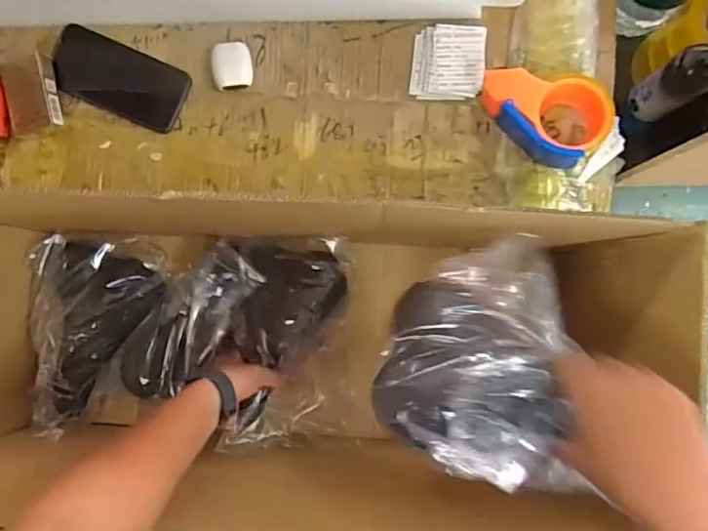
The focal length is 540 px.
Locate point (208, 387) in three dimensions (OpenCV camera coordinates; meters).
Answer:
(-0.158, 0.132, 0.592)

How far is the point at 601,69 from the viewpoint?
2.090 feet

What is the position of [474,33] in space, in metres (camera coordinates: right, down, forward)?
(0.144, -0.277, 0.652)

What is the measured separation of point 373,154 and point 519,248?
0.21 metres

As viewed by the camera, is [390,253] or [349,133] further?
[390,253]

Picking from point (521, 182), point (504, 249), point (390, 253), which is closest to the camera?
point (504, 249)

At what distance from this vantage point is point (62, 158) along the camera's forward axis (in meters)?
0.66

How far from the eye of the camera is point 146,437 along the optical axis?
490mm

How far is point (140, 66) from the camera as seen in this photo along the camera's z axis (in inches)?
42.36

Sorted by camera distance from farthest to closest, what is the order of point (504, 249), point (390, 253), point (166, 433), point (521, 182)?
point (390, 253), point (521, 182), point (504, 249), point (166, 433)

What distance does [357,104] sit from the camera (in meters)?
0.67

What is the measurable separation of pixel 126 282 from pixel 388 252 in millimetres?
382

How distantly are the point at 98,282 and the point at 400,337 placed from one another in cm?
44.3

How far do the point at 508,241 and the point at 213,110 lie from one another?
385mm

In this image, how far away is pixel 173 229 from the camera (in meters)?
0.63

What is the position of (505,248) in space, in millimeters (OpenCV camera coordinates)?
(160, -18, 574)

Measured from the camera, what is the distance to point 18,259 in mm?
762

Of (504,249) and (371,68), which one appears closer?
(504,249)

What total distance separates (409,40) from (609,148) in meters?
0.27

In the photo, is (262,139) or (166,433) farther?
(262,139)

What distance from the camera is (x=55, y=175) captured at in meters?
0.66

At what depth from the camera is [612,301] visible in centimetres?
67.0

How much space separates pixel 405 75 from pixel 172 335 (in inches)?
18.47
